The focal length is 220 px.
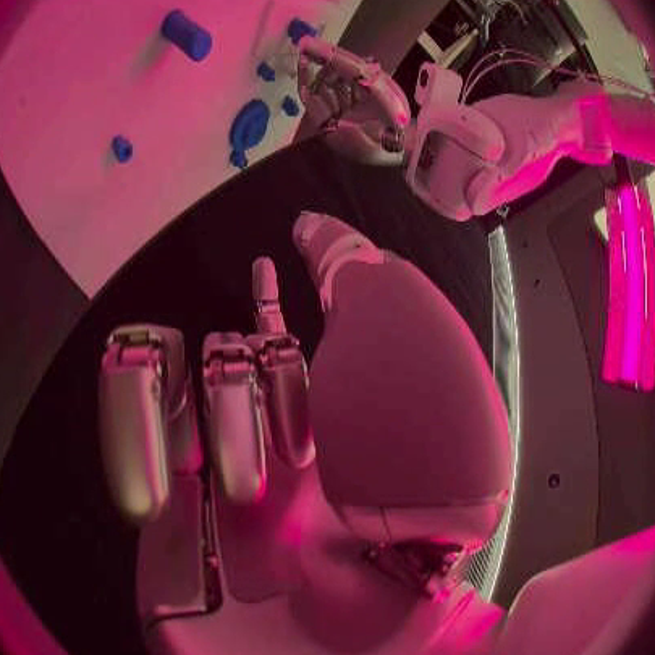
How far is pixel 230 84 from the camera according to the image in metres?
0.149

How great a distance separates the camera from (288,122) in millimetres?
296

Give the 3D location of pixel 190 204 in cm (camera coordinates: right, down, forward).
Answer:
(-18.3, -12.9, 23.8)

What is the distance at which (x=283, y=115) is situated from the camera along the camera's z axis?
27.1 cm

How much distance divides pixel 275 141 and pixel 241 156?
10.5cm

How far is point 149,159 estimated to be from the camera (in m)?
0.132

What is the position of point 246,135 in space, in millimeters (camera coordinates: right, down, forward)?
(-98, -187, 214)

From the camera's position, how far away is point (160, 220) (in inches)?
8.00

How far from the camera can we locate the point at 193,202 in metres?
0.242

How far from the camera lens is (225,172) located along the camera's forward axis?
0.258 meters

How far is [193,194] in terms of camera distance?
0.230 metres

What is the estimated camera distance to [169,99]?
10.6 cm

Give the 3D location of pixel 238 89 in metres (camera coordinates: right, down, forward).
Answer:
(-0.092, -0.198, 0.162)
